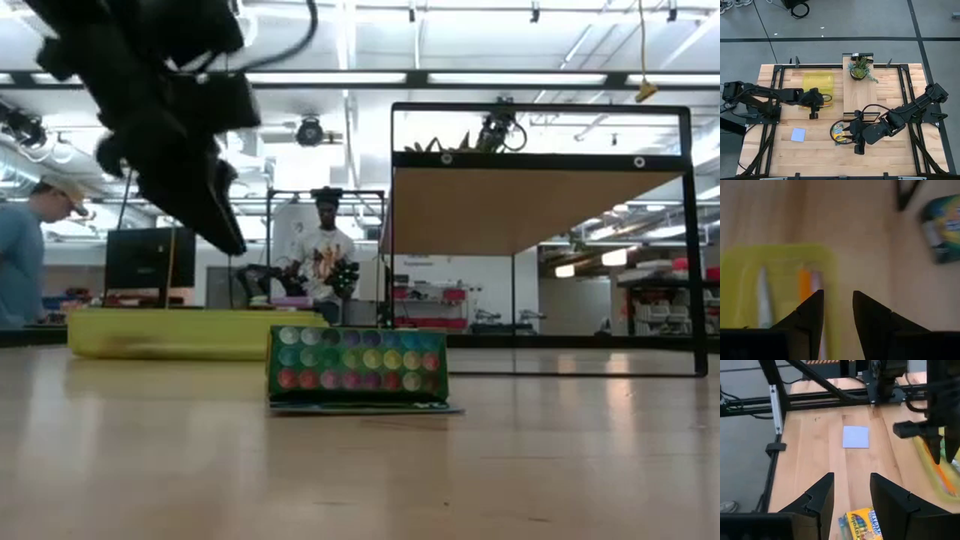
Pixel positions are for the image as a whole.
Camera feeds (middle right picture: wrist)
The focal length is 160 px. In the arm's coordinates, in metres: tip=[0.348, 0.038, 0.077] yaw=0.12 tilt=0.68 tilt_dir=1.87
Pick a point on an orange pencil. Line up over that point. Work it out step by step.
Orange pencil: at (804, 284)
Spot straight below the gripper: (845, 309)
Offset right in the image ≈ -0.045 m
Offset up in the image ≈ 0.029 m
Image right, in the arm's axes = (cos(yaw), sin(yaw)) = (cos(0.12), sin(0.12)) = (0.993, 0.120)
Image up, in the arm's axes = (-sin(yaw), cos(yaw)) = (-0.120, 0.993)
Move = offset right · image right + offset up · image up = -0.045 · (0.993, 0.120) + 0.029 · (-0.120, 0.993) = (-0.048, 0.023) m
Target = tip + move = (0.348, 0.038) + (-0.048, 0.023) = (0.300, 0.061) m
Length of the move = √((-0.048)² + 0.023²) = 0.053 m
Lined up to begin with (within 0.02 m)? 0.053 ≥ 0.02, so no
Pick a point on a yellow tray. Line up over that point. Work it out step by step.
Yellow tray: at (780, 284)
Spot straight below the gripper: (845, 309)
Offset right in the image ≈ -0.076 m
Offset up in the image ≈ 0.030 m
Image right, in the arm's axes = (cos(yaw), sin(yaw)) = (cos(0.12), sin(0.12)) = (0.993, 0.120)
Image up, in the arm's axes = (-sin(yaw), cos(yaw)) = (-0.120, 0.993)
Move = offset right · image right + offset up · image up = -0.076 · (0.993, 0.120) + 0.030 · (-0.120, 0.993) = (-0.079, 0.021) m
Target = tip + move = (0.348, 0.038) + (-0.079, 0.021) = (0.269, 0.059) m
Length of the move = √((-0.079)² + 0.021²) = 0.082 m
Lined up to begin with (within 0.02 m)? 0.082 ≥ 0.02, so no
